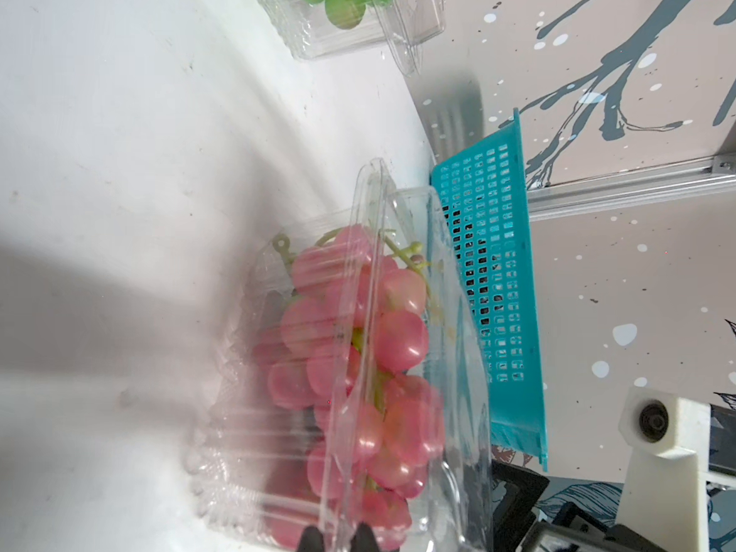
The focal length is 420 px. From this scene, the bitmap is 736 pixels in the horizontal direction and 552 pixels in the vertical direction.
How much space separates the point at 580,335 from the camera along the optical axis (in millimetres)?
696

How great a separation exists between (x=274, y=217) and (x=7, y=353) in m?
0.12

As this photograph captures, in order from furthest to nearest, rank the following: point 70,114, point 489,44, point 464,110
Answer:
1. point 464,110
2. point 489,44
3. point 70,114

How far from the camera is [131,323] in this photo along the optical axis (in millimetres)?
109

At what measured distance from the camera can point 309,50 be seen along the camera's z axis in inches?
8.72

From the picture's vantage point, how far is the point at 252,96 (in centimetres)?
17.8

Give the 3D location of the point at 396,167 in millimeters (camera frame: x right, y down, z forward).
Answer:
(24, -91, 397)

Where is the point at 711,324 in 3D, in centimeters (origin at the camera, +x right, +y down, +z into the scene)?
(48.0, 6.7, 63.6)

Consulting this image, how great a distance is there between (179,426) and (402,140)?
1.168ft

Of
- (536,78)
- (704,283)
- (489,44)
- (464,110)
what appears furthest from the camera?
(704,283)

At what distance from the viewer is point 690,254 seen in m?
0.68

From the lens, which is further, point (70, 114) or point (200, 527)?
point (200, 527)

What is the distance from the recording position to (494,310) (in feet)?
1.38

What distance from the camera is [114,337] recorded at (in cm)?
10.4

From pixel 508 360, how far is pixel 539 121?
36.4cm

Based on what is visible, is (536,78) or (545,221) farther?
(545,221)

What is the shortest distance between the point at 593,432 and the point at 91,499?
70.3 cm

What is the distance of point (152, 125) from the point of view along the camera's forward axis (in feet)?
0.40

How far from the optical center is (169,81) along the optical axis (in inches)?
5.17

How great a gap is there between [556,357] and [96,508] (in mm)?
707

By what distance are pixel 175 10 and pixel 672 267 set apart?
75.3 centimetres

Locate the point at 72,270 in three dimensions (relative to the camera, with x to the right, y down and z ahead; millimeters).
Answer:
(-71, -1, 95)
